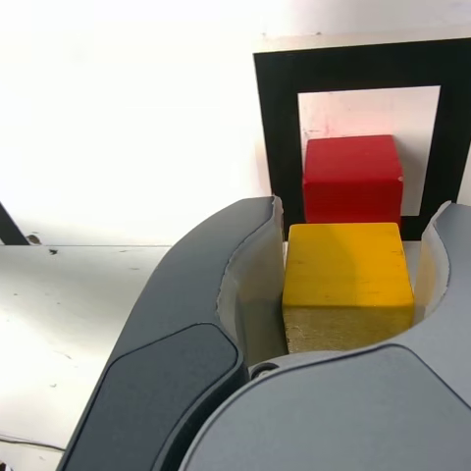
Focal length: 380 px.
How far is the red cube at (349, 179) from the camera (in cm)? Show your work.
Real size: about 3.9 cm
Edge pixels: (303, 179), (403, 179)
Apparent size = 403 - 303 = 100 px
Depth = focal length * real size / apparent size = 380 * 3.9 / 100 = 14.8 cm
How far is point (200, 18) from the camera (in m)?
0.155
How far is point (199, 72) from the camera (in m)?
0.169
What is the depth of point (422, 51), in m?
0.154
